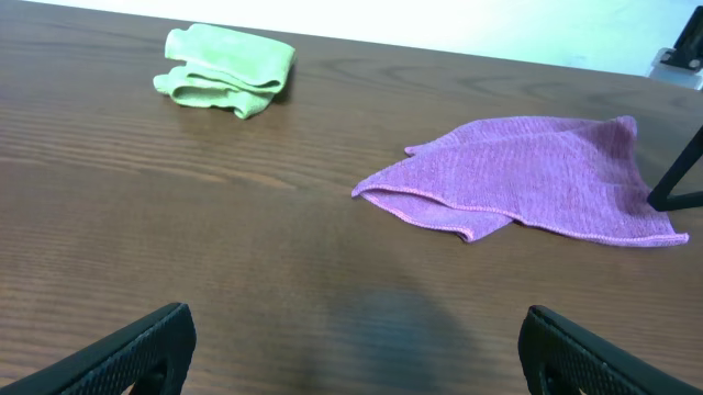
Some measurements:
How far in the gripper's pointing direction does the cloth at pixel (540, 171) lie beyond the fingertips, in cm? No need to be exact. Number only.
28
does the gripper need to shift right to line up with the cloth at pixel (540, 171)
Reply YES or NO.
YES.
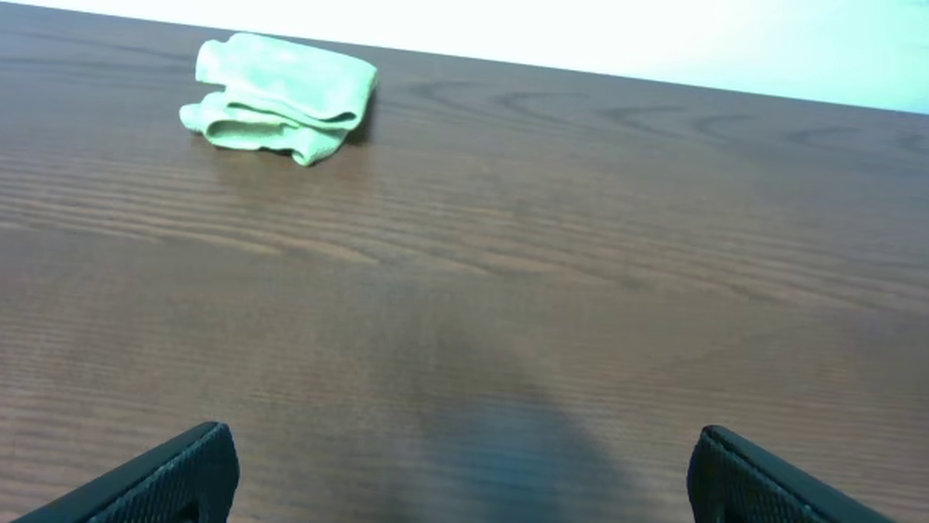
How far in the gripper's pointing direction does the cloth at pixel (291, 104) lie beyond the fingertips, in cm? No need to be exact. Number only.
32
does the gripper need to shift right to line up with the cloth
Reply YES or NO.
NO.
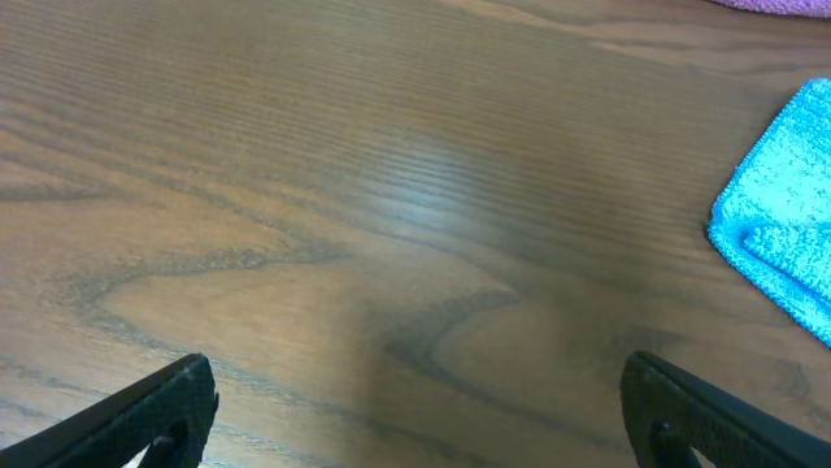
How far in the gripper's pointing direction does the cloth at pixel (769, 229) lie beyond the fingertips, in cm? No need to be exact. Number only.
12
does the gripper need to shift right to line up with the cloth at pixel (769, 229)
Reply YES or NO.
YES.
